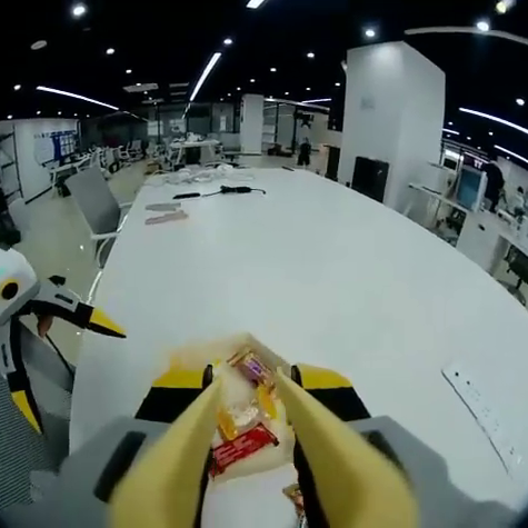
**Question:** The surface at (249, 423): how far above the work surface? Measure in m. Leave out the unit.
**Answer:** 0.022

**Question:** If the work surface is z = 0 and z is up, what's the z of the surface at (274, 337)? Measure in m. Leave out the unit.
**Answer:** 0.000

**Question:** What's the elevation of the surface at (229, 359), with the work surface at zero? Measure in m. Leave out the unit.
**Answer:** 0.020

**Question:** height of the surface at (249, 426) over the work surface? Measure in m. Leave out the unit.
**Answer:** 0.022

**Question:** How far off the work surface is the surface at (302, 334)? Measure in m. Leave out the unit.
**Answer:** 0.000

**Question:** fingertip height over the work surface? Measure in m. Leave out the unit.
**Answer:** 0.181

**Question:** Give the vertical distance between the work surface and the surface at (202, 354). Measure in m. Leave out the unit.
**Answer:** 0.023

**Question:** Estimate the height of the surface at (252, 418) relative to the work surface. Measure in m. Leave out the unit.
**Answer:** 0.023

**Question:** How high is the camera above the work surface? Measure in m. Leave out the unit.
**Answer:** 0.297

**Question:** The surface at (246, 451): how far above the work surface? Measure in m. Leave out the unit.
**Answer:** 0.022

